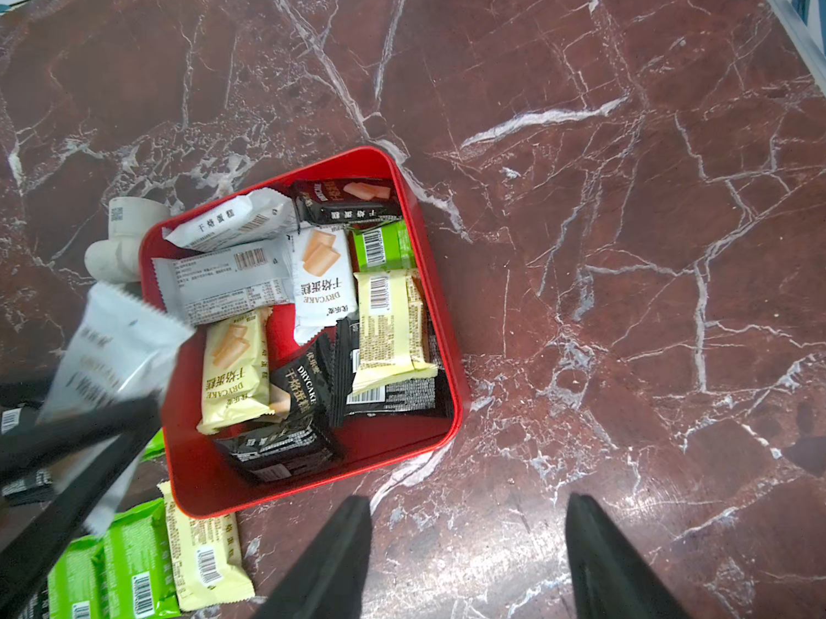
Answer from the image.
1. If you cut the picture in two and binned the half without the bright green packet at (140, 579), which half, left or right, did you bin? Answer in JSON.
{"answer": "right"}
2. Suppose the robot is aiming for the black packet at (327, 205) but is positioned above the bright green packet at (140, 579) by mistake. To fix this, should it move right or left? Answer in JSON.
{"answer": "right"}
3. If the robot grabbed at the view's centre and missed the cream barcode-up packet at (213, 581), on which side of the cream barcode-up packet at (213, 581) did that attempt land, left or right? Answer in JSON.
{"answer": "right"}
